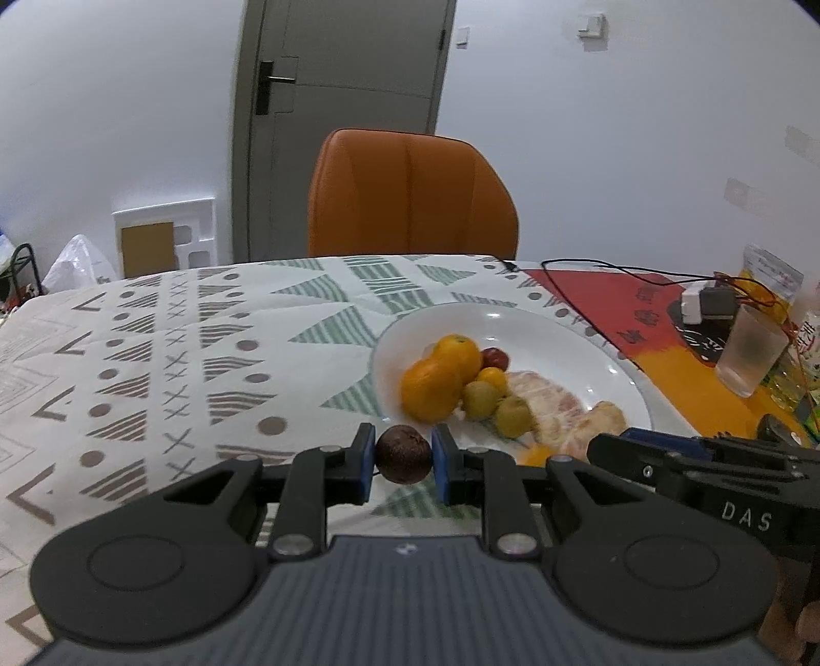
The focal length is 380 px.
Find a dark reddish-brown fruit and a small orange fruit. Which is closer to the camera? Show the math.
Dark reddish-brown fruit: pixel (403, 452), depth ≈ 13.1 cm
Small orange fruit: pixel (431, 382), depth ≈ 23.3 cm
Depths: 13.1 < 23.3
Closer to the camera: dark reddish-brown fruit
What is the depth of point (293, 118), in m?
1.294
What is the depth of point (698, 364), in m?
0.397
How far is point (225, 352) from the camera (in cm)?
27.9
